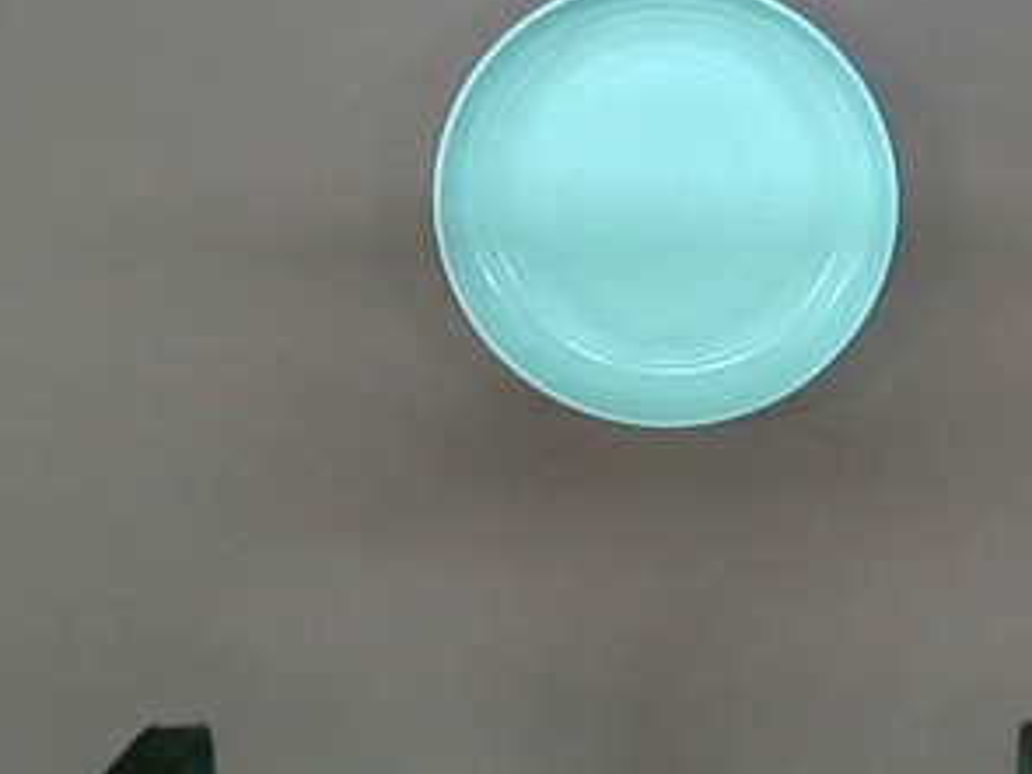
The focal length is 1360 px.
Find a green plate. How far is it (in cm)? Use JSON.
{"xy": [669, 173], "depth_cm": 59.4}
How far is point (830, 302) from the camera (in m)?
0.597
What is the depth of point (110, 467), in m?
0.632
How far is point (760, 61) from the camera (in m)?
0.580
